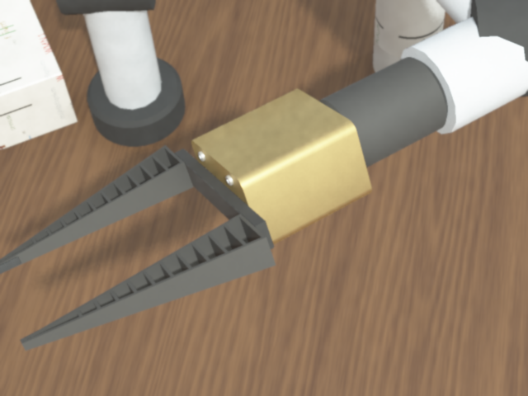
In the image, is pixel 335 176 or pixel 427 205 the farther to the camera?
pixel 427 205

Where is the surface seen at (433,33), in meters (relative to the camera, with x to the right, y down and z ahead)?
(0.147, -0.143, 0.882)

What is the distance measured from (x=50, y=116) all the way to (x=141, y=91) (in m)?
0.094

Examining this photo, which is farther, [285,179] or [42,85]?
[42,85]

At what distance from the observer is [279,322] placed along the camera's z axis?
80.3 cm

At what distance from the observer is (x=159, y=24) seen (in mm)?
994

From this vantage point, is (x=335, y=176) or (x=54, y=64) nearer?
(x=335, y=176)

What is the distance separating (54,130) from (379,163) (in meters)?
0.296

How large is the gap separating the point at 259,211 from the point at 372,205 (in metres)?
0.395

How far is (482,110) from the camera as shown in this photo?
1.726 feet

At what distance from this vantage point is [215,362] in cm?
78.6

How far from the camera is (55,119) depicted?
3.001ft

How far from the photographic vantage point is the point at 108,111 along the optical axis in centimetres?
88.9

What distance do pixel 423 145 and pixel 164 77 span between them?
238mm

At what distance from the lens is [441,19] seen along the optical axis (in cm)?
87.9

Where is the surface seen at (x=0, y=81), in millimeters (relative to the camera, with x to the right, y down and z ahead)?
(-226, -100, 873)

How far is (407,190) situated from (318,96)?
0.422 feet

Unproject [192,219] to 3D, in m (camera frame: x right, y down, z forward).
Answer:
(-0.060, 0.019, 0.862)

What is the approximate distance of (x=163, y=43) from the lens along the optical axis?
979 mm

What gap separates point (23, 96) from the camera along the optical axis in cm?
87.7

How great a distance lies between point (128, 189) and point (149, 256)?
0.311 metres
